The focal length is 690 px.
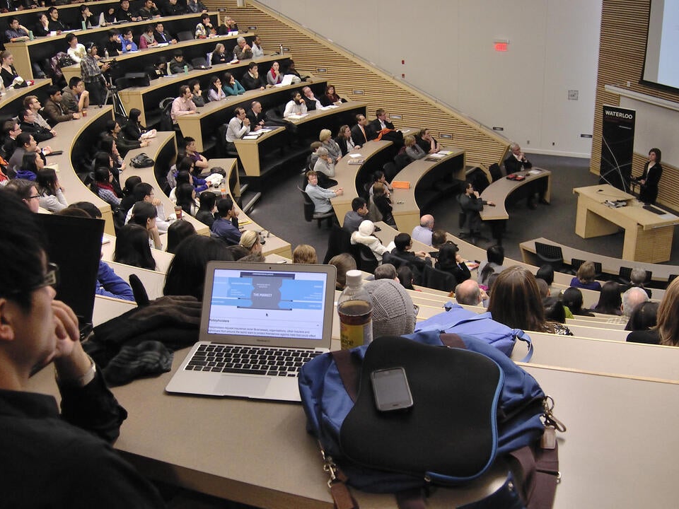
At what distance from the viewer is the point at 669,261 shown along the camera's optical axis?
29.1 feet

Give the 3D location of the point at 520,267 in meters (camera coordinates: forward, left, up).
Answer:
(3.50, -0.92, -0.07)

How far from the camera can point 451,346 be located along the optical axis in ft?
5.42

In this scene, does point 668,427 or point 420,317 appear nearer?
point 668,427

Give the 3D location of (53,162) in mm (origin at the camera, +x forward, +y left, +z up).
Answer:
(7425, 3076, 993)

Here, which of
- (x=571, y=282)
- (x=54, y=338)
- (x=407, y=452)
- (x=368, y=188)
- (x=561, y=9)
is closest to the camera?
(x=54, y=338)

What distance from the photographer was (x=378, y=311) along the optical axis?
1889mm

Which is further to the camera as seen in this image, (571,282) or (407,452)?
(571,282)

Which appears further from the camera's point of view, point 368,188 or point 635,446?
point 368,188

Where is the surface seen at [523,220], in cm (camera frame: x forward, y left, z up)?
(1047, -281, 52)

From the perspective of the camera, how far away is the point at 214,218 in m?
7.43

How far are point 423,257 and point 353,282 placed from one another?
5.30 meters

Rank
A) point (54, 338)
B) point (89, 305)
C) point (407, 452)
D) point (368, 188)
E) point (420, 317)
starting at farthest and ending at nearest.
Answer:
point (368, 188), point (420, 317), point (89, 305), point (407, 452), point (54, 338)

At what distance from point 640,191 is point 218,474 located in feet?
33.7

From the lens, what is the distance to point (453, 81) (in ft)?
45.7

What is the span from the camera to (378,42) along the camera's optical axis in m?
14.2

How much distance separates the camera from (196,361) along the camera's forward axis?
1.82 m

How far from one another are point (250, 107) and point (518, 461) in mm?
10732

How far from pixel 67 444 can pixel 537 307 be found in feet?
9.20

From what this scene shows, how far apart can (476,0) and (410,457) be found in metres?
13.2

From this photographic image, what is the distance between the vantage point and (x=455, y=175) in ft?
39.3

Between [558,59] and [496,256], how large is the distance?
7458 mm

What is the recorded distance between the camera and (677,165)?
10.2 m
